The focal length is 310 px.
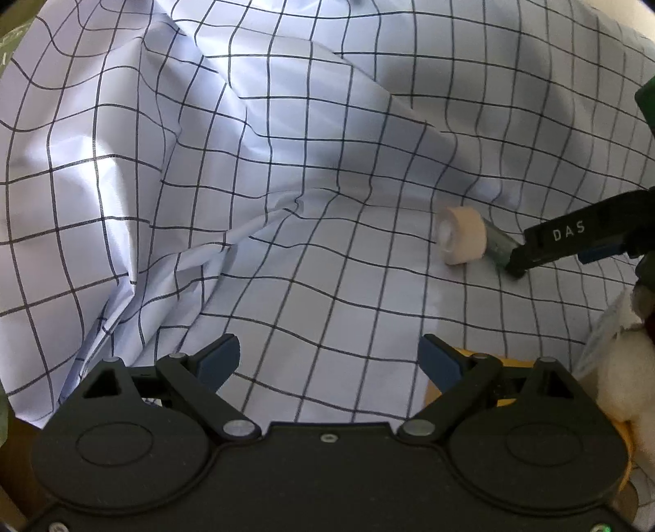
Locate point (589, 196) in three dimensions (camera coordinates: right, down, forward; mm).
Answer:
(290, -79, 244)

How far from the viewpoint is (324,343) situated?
20.2cm

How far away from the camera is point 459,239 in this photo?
22.4cm

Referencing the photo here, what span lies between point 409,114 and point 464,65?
2.81 inches

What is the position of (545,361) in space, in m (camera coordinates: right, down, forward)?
(0.069, 0.031, 0.078)

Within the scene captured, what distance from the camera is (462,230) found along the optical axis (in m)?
0.221

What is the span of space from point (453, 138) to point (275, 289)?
203 mm

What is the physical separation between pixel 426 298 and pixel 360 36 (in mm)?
227

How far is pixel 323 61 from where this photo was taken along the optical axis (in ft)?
0.672

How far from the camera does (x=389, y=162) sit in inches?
10.84

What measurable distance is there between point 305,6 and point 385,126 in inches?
5.70

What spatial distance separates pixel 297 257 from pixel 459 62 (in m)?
0.220

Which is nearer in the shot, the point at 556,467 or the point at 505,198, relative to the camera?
the point at 556,467

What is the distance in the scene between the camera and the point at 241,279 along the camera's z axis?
9.10 inches

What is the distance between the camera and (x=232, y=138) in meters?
0.261

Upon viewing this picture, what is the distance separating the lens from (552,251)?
0.503 ft

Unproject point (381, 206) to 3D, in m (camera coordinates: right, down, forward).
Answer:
(0.049, -0.059, 0.291)

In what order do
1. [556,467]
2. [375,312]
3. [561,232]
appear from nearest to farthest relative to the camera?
1. [556,467]
2. [561,232]
3. [375,312]

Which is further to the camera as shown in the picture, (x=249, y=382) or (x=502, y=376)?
(x=249, y=382)

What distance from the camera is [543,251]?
0.517 feet

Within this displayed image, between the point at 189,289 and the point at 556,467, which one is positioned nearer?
the point at 556,467

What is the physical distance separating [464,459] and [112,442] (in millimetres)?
73

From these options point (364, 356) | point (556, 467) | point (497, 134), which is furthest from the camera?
point (497, 134)
